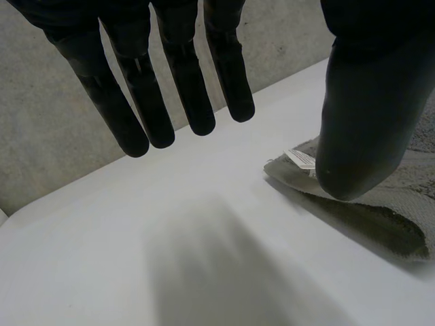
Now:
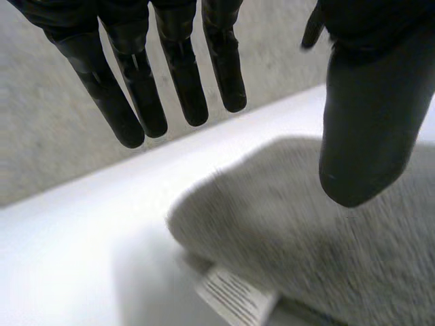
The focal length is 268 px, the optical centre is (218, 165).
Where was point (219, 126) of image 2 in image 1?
[288, 80]
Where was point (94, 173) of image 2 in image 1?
[177, 131]
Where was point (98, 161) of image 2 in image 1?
[180, 119]
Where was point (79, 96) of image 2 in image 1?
[161, 59]
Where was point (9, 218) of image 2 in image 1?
[118, 170]
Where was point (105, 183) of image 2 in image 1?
[192, 137]
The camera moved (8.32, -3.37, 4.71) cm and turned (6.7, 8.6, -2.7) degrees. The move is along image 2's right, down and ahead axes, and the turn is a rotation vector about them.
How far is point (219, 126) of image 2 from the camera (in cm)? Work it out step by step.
In image 1: (288, 80)
Lens distortion: small
Corrected for the turn = (288, 80) rotated by (-6.7, -8.6, 2.7) degrees = (248, 118)
Shift in x = 248 - 219 = 29 px
Pixels from centre = 248 - 218 = 30 px
Depth = (focal length × move right - pixels from centre × move ahead) / shift = (268 × 8.32 - 30 × 4.71) / 29 = (2229.76 - 141.3) / 29 = 2088.46 / 29 = 72.0 cm
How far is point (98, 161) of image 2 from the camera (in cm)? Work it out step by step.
In image 1: (180, 119)
Lens distortion: small
Corrected for the turn = (180, 119) rotated by (-6.7, -8.6, 2.7) degrees = (140, 147)
Shift in x = 140 - 98 = 42 px
Pixels from centre = 140 - 218 = -78 px
Depth = (focal length × move right - pixels from centre × move ahead) / shift = (268 × 8.32 - (-78) × 4.71) / 42 = (2229.76 - (-367.38)) / 42 = 2597.14 / 42 = 61.8 cm
